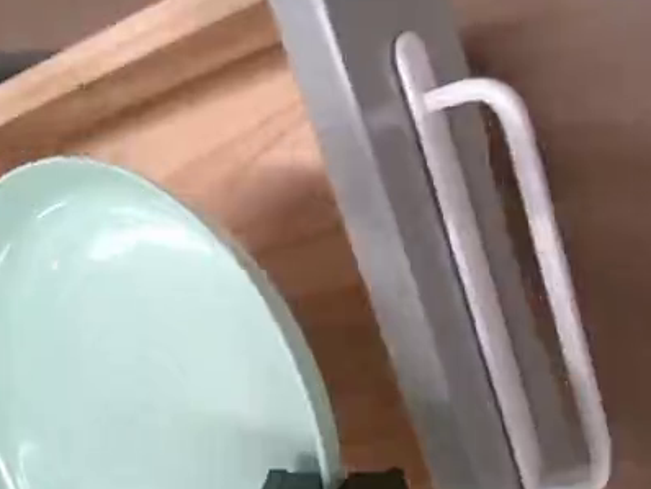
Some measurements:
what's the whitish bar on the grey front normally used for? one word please pulling
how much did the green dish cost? can't tell from a photo
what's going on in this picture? a shiny pale green dish sits in an open wooden drawer with a grey front and a whitish handle, with dark gripper tips at the bottom edge.
What's the camera-distance offset of point [120, 102] beyond the white handle at [465, 244]? 11.7 cm farther.
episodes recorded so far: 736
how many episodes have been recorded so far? 736 episodes have been recorded so far.
